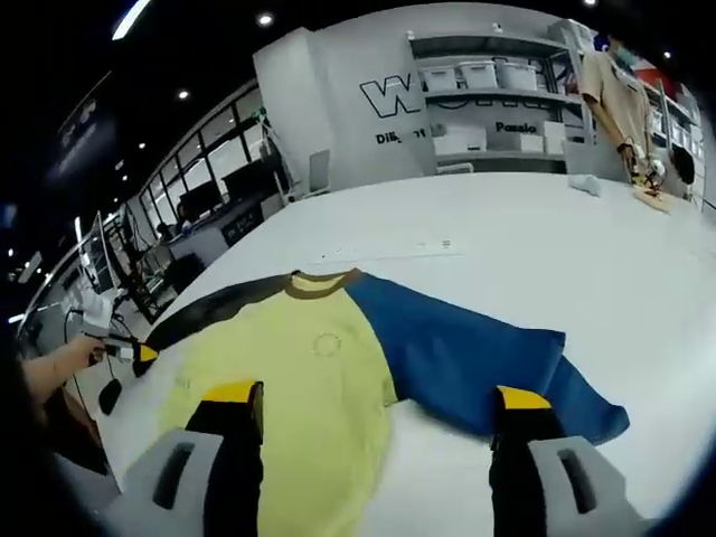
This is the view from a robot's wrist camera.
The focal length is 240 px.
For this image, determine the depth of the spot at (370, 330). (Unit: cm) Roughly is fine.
25 cm
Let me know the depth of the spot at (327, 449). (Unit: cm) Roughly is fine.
15 cm
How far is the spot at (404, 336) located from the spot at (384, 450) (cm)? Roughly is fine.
12 cm
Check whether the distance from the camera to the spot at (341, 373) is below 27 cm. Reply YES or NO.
YES
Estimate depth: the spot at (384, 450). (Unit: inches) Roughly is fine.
6 in
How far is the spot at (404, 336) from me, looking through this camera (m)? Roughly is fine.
0.23 m
